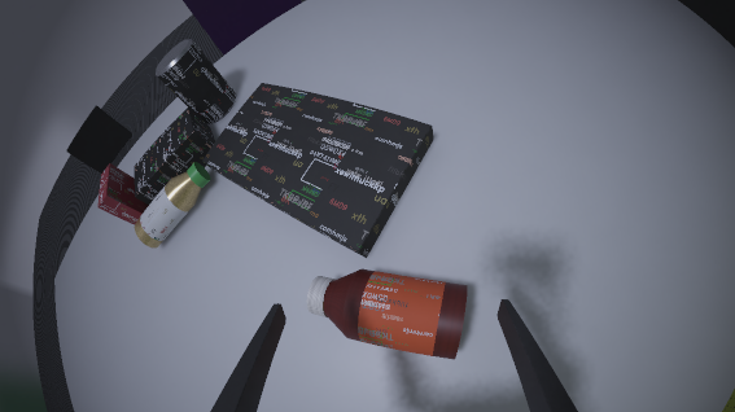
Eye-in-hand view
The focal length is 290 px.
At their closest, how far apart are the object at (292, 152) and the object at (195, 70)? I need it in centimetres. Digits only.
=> 5.2
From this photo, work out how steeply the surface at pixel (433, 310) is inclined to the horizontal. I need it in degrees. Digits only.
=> 11
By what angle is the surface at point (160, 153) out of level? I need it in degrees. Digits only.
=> 0
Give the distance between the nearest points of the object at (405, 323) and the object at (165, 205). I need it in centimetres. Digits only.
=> 19.9
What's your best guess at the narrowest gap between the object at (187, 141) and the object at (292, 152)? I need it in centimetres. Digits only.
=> 0.9
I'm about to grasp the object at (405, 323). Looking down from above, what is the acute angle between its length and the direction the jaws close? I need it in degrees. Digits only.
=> 12
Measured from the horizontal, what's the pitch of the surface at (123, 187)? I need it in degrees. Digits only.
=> 90
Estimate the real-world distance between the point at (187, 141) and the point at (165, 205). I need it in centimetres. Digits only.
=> 8.0
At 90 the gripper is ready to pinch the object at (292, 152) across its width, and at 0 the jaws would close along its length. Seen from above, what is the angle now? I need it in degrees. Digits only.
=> 30
